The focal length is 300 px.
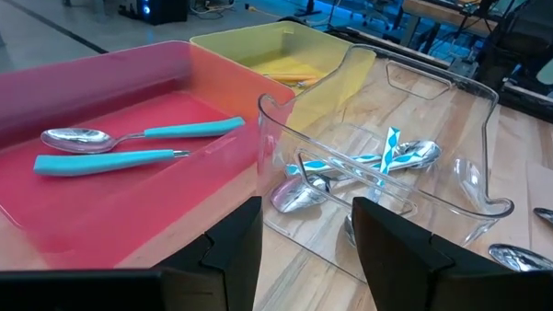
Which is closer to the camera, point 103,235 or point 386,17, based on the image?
point 103,235

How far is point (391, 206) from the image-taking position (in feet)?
0.601

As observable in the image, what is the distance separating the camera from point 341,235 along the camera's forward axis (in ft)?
0.849

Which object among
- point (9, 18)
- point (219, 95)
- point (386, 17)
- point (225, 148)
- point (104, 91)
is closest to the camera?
point (225, 148)

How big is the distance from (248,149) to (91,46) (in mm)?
2480

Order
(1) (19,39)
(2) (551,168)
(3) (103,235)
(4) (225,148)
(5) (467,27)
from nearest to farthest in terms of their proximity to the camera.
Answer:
(3) (103,235), (4) (225,148), (2) (551,168), (5) (467,27), (1) (19,39)

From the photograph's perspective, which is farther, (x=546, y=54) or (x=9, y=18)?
(x=9, y=18)

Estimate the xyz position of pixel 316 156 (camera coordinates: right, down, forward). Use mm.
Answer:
(27, 1, 201)

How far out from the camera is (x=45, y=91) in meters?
0.281

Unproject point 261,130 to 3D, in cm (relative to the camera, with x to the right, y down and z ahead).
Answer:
(-1.1, -1.8, 21.6)

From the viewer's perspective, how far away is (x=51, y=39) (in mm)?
2188

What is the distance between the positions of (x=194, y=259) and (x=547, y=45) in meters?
0.706

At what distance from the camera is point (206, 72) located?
0.373 metres

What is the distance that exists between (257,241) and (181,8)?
333.7 centimetres

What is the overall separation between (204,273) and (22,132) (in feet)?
1.027

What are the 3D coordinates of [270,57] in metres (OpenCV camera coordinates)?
(-0.012, -0.180, 0.549)

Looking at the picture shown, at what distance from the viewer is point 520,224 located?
31.1cm

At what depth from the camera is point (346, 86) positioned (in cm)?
44.0

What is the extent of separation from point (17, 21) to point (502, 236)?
3225 millimetres

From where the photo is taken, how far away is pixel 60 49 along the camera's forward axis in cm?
209.6

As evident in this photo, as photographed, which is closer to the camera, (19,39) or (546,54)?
(546,54)

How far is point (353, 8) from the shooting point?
12.479ft

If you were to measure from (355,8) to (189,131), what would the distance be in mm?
4085
